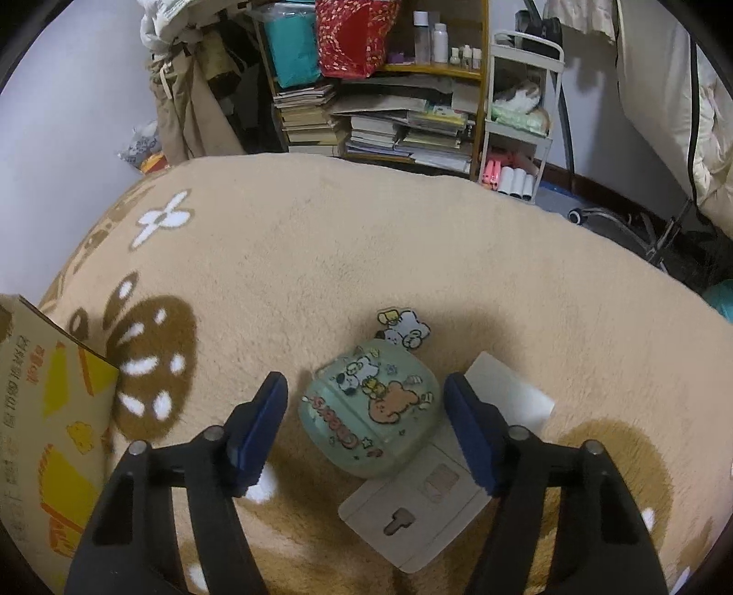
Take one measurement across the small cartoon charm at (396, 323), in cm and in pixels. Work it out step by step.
Real size ≈ 3.1 cm
Edge pixels: (377, 316), (428, 337)
Size in the image = √((428 − 377)² + (337 − 316)²) = 55 px
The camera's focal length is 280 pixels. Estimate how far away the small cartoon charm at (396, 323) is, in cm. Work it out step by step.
Depth = focal length × real size ÷ size in the image = 280 × 3.1 ÷ 55 = 15.8 cm
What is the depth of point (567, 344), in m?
0.136
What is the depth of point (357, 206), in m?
0.217
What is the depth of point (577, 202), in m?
0.822
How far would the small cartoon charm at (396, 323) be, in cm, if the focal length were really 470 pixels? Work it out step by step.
Depth = focal length × real size ÷ size in the image = 470 × 3.1 ÷ 55 = 26.5 cm
